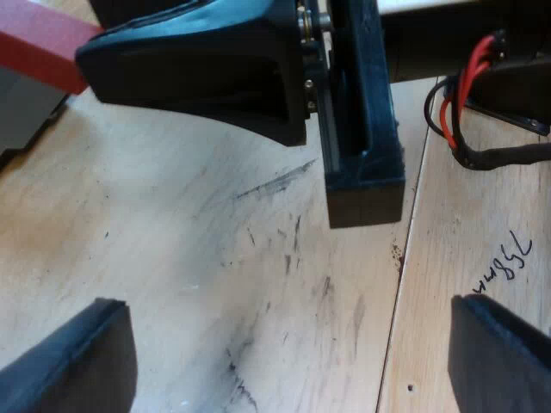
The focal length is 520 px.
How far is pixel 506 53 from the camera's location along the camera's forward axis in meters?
0.152

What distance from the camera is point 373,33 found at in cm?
13.4

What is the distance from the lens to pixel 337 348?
295 millimetres

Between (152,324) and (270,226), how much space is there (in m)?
0.095

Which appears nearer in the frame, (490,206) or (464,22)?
(464,22)

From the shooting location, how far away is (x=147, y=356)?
0.270m

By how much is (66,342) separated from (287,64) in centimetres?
9.4

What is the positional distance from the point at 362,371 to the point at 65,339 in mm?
223

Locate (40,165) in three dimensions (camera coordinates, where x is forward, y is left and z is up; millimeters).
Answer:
(320, 147, 33)

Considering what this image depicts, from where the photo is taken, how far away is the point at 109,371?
10.3 cm

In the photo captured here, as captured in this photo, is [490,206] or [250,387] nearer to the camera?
[250,387]

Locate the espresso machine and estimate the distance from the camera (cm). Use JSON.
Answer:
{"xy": [21, 113], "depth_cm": 29.7}

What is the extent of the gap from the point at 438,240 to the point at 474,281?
0.115 feet

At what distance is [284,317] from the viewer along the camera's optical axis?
0.299m

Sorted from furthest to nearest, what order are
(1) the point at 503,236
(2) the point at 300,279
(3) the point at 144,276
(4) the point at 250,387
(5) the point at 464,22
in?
1. (1) the point at 503,236
2. (2) the point at 300,279
3. (3) the point at 144,276
4. (4) the point at 250,387
5. (5) the point at 464,22

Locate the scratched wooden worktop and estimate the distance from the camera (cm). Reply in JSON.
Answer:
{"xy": [215, 258], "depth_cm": 31.0}

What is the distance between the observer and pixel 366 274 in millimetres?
326

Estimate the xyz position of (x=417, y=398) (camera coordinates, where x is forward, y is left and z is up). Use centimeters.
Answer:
(28.9, -7.4, -9.9)

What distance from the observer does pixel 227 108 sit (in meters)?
0.174
